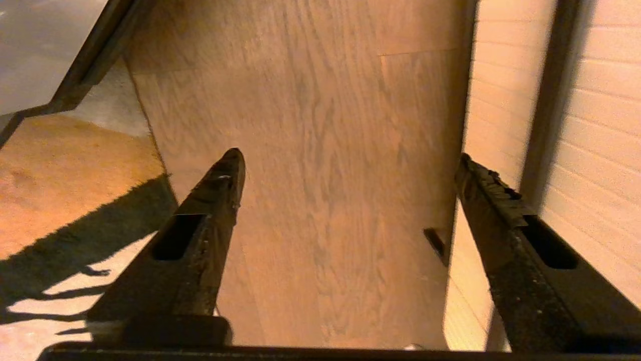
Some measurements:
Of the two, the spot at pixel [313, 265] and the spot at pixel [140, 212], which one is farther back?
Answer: the spot at pixel [313, 265]
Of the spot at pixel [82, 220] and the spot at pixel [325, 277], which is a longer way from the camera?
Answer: the spot at pixel [325, 277]
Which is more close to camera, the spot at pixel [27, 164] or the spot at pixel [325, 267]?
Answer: the spot at pixel [27, 164]
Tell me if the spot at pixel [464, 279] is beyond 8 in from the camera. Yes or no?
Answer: yes
